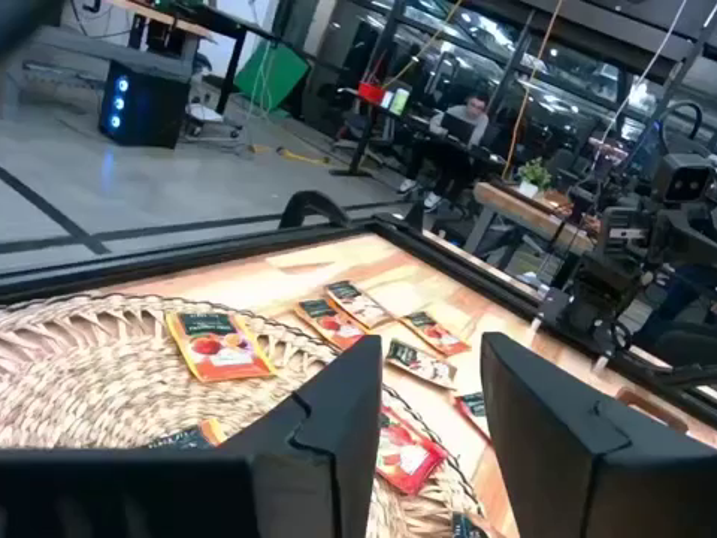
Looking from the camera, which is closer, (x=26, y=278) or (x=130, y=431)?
(x=130, y=431)

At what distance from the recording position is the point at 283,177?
3823 mm

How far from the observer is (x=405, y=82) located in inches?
148.89

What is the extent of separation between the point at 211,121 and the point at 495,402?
425.5 cm

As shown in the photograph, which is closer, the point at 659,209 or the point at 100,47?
the point at 659,209

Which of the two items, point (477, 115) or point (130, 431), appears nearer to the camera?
point (130, 431)

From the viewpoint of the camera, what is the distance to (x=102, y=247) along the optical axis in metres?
2.083

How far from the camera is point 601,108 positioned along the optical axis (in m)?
3.277

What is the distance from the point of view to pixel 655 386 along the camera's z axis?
2.145 ft

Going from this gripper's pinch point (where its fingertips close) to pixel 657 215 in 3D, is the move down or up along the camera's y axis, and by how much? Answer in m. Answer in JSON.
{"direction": "up", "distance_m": 0.077}

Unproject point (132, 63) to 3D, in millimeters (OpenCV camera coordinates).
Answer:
(-1463, -1333, 3236)

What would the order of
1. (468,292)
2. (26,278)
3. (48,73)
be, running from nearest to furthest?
(26,278), (468,292), (48,73)

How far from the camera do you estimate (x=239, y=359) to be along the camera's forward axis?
14.56 inches

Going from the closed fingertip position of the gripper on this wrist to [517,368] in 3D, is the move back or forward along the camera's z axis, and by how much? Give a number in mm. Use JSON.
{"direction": "back", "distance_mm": 25}

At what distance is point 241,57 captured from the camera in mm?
4246

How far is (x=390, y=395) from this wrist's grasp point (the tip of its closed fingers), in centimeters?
31.8

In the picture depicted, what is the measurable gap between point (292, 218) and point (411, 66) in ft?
11.184

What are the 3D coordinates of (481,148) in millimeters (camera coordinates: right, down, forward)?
(869, -845, 3357)

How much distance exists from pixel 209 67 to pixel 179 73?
85.2cm

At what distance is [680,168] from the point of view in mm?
503

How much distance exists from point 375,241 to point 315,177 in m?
3.120

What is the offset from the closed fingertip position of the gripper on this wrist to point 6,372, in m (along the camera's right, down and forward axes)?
(-0.220, 0.040, 0.182)

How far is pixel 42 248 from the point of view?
191.0 centimetres

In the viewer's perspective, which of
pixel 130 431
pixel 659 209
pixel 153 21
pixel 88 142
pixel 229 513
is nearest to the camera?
pixel 229 513

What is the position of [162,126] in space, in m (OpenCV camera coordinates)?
(-1.337, -0.976, 3.403)

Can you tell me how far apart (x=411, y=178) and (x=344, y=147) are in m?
0.735

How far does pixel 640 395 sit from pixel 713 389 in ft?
0.637
